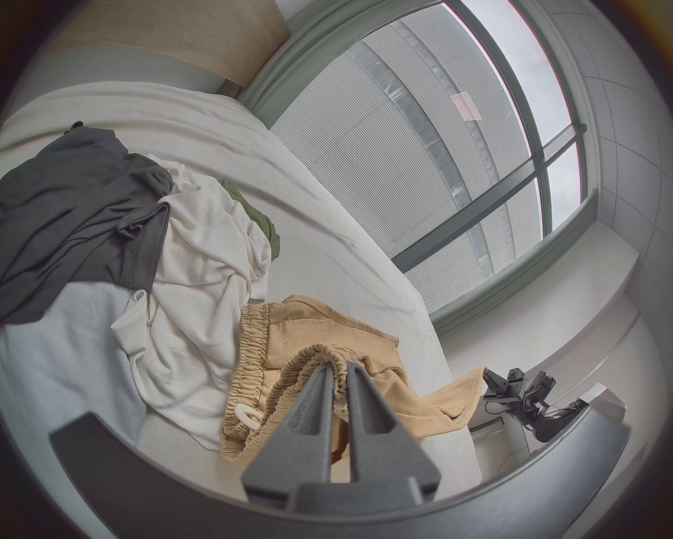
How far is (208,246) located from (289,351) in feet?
0.450

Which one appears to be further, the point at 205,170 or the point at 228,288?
the point at 205,170

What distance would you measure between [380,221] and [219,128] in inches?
44.10

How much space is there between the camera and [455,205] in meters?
1.207

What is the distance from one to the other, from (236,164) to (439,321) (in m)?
1.979

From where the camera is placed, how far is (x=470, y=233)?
1.249 m

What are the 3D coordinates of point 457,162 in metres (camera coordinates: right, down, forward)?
(0.848, -0.746, 1.004)

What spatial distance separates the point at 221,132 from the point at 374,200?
1006 mm

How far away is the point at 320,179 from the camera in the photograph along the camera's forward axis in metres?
1.087

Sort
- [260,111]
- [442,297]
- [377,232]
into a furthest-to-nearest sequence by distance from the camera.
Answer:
[442,297] → [377,232] → [260,111]

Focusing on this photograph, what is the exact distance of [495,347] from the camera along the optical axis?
1353 millimetres

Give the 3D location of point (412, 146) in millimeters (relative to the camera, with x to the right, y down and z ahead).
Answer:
(489, -792, 969)

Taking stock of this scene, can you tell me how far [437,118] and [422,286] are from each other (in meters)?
1.308

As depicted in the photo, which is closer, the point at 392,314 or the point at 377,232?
the point at 392,314

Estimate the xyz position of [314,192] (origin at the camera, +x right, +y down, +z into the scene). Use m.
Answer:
(-0.091, -0.332, 0.735)

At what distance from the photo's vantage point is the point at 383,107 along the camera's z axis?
835 millimetres

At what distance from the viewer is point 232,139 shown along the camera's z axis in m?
0.416

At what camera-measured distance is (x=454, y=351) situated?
64.35 inches

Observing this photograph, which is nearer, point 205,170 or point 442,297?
point 205,170

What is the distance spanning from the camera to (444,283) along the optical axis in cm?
152.1

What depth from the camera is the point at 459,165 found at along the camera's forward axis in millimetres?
1014

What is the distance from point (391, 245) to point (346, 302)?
110.7cm

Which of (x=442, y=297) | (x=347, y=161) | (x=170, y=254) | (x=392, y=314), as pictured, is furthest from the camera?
(x=442, y=297)
